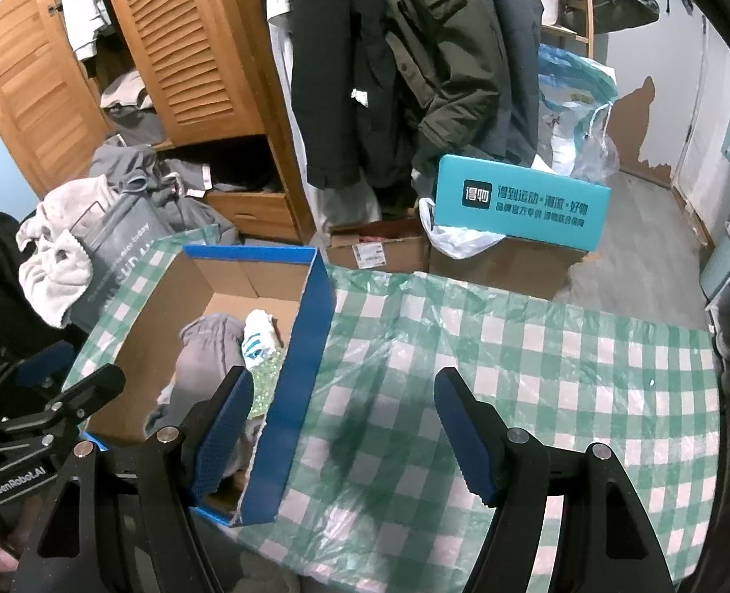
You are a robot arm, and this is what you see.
Query: Do you think the point at (417, 158) or the point at (611, 269) is closer to the camera? Answer in a sentence.
Result: Depth-wise, of the point at (417, 158) and the point at (611, 269), the nearer is the point at (417, 158).
Query: Please tell me the depth of the point at (144, 269) as seen from the camera. [cm] Answer in a sentence.
Result: From the lens, the point at (144, 269) is about 54.1 cm away.
Query: I need to know which of the point at (378, 513) and the point at (162, 369) is farther from the camera. Answer in a sentence.
Result: Checking the point at (378, 513) against the point at (162, 369), the farther from the camera turns out to be the point at (162, 369).
Query: what's the real distance the point at (162, 369) to the point at (378, 513)
[cm] Answer in a sentence.
Result: The point at (162, 369) and the point at (378, 513) sit about 34.5 cm from each other.
Query: Range to the point at (533, 220) (cm)? Answer in a sentence.
Result: From the viewpoint of this photo, the point at (533, 220) is 51.0 cm away.
Query: Has the point at (219, 86) got more than 110 cm of space between it and the camera? Return a boolean.
Result: False
